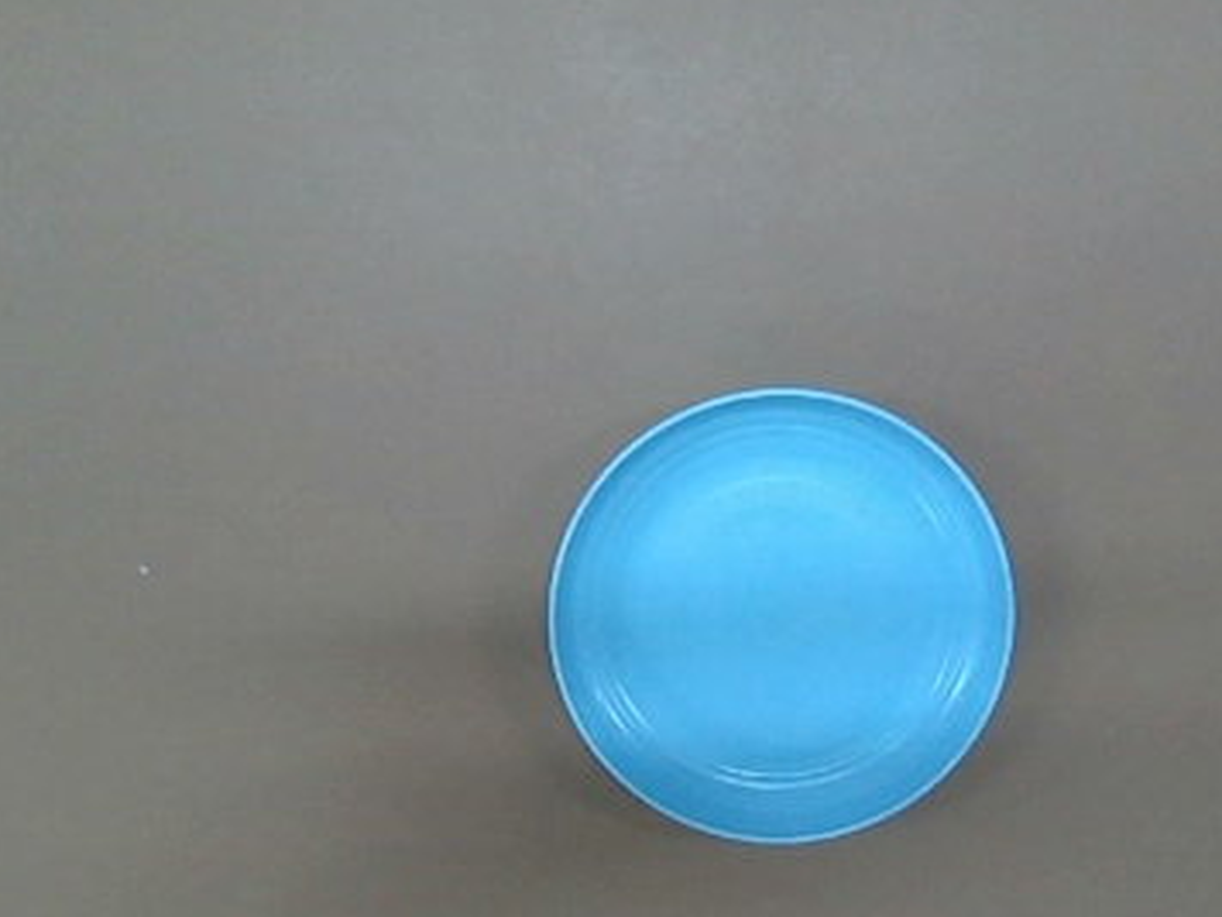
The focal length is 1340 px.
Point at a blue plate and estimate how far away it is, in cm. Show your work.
Pixel: (780, 592)
Endpoints: (620, 778), (943, 455)
Apparent span = sqrt((943 - 620)^2 + (778 - 455)^2) = 457 px
True span: about 19.5 cm
Depth = focal length * true span / apparent span = 1340 * 19.5 / 457 = 57.2 cm
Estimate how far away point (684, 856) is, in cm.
60.5
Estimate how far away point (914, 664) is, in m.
0.582
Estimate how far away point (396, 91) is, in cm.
55.7
